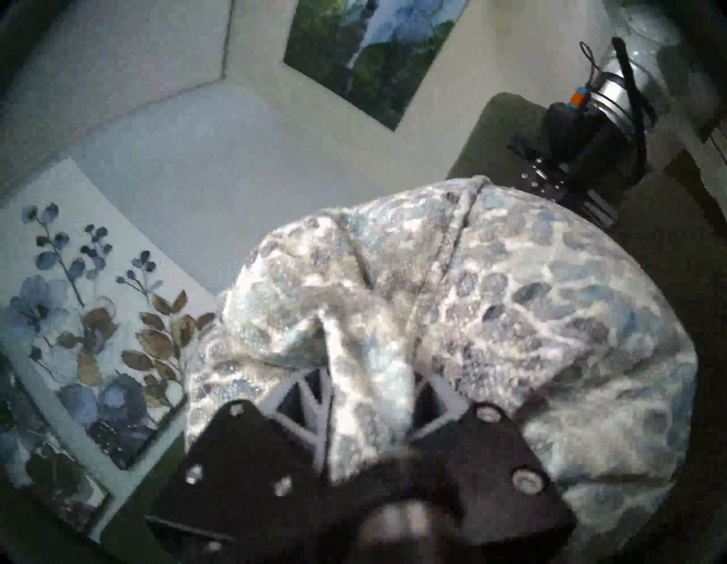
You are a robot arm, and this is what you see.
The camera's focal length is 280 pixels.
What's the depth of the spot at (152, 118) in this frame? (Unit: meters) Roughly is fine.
1.29 meters
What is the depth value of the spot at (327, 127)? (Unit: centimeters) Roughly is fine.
164 centimeters
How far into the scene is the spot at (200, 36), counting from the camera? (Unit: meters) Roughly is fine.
1.30 meters
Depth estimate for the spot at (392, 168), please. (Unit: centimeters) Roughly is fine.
163 centimeters
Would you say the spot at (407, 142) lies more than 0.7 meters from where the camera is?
Yes
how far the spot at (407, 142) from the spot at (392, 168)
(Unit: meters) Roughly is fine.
0.18 meters
